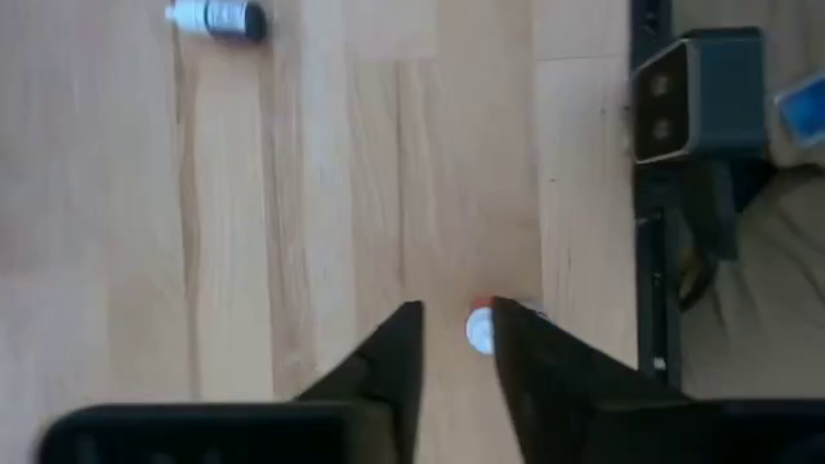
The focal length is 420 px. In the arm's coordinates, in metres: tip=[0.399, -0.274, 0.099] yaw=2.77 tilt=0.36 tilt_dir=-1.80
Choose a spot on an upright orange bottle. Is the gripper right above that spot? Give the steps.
Upright orange bottle: at (480, 330)
Where the gripper would land: (447, 276)
Error right in the image ~ 0.013 m
Error up in the image ~ -0.019 m
Image right, in the arm's axes = (cos(yaw), sin(yaw)) = (cos(2.77), sin(2.77)) = (-0.932, 0.363)
Image up, in the arm's axes = (-sin(yaw), cos(yaw)) = (-0.363, -0.932)
Move = error right * image right + error up * image up = 0.013 * (-0.932, 0.363) + (-0.019) * (-0.363, -0.932) = (-0.005, 0.022) m
Target = tip + move = (0.399, -0.274) + (-0.005, 0.022) = (0.394, -0.252) m
Length of the move = sqrt((-0.005)**2 + 0.022**2) = 0.023 m
Lined up (within 0.02 m)? 0.023 >= 0.02, so no
